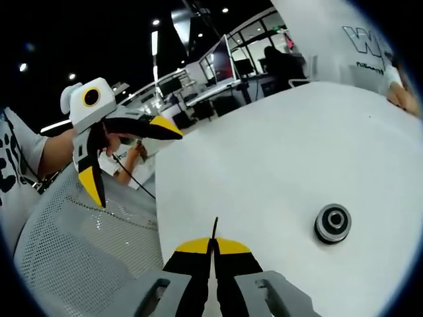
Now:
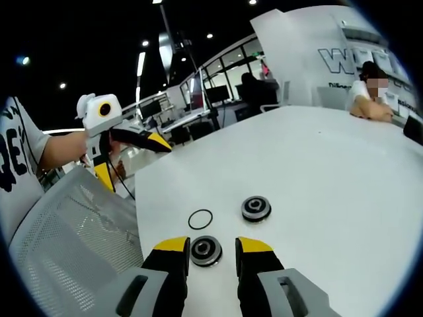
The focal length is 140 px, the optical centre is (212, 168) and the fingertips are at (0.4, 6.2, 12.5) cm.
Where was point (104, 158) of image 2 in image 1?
[91, 159]
